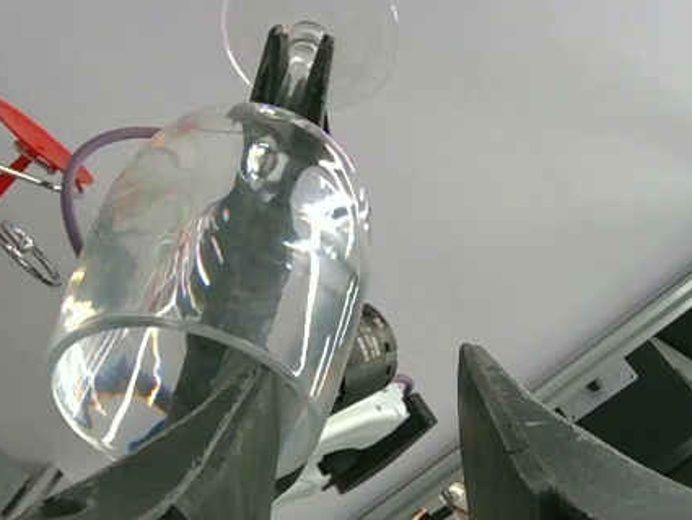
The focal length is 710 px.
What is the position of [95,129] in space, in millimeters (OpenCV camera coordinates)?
(-265, -138, 763)

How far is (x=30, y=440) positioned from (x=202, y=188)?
0.741 meters

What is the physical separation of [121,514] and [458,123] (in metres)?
0.736

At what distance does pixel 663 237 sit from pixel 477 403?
0.779 m

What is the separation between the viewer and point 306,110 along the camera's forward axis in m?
0.237

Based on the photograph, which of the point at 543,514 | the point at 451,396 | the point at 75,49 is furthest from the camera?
the point at 451,396

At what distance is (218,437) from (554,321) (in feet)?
2.548

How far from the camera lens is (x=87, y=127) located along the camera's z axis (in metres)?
0.762

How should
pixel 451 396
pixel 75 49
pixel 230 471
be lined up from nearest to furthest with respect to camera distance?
pixel 230 471, pixel 75 49, pixel 451 396

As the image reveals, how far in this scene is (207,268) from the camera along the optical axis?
0.542ft

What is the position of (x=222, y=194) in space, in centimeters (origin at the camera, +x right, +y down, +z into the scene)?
(-3.1, -1.6, 17.9)

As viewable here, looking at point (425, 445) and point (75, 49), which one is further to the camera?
point (425, 445)

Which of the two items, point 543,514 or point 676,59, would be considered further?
point 676,59

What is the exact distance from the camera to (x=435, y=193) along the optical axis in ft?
2.576

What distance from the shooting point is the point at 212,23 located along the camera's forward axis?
0.744m

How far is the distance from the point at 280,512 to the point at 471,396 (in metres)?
0.796

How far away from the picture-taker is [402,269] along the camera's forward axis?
2.637 feet

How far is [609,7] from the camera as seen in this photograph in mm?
743

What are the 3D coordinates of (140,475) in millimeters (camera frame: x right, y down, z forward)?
(-24, 25, 82)

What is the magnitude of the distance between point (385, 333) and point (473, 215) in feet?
1.361

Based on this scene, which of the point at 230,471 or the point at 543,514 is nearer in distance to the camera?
the point at 543,514

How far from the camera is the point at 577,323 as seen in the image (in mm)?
824

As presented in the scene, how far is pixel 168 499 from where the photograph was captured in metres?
0.073
